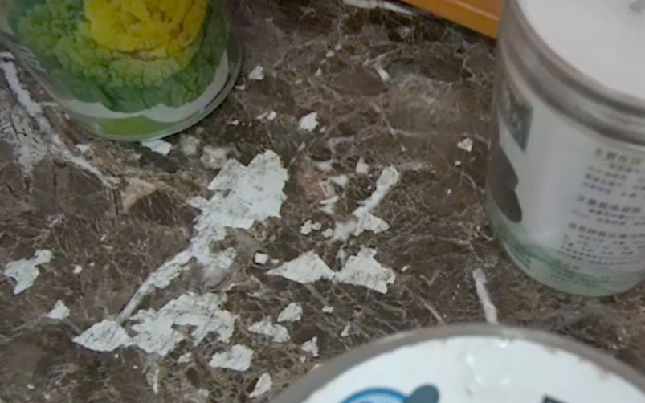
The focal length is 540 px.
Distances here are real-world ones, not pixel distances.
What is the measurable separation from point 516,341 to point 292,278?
155mm

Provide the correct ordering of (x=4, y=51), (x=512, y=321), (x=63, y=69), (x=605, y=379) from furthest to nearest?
(x=4, y=51) > (x=63, y=69) > (x=512, y=321) > (x=605, y=379)

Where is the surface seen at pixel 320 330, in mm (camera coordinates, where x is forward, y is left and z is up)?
(210, 0, -47)

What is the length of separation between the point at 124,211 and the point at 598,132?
19.8 cm

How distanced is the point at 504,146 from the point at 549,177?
0.020 m

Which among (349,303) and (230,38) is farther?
(230,38)

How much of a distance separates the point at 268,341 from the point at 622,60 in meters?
0.152

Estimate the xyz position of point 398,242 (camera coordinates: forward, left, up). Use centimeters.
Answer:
(22.3, -3.2, -1.6)

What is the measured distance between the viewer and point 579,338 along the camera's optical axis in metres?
0.185

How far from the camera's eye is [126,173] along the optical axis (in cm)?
26.7

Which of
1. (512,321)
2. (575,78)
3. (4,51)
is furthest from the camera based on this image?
(4,51)

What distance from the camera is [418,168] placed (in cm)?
23.9

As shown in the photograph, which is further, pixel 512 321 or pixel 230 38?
pixel 230 38

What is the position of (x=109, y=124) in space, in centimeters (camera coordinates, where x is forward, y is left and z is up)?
(26.4, 8.4, 2.7)

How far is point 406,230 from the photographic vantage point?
22.4 cm

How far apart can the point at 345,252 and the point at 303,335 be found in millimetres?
36

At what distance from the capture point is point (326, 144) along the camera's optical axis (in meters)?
0.255

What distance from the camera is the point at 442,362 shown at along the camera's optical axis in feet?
0.249

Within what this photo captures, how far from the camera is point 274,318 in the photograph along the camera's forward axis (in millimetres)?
217

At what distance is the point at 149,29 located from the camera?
236 millimetres

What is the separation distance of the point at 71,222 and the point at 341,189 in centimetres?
11.3

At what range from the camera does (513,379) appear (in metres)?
0.071

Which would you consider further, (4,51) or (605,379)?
(4,51)
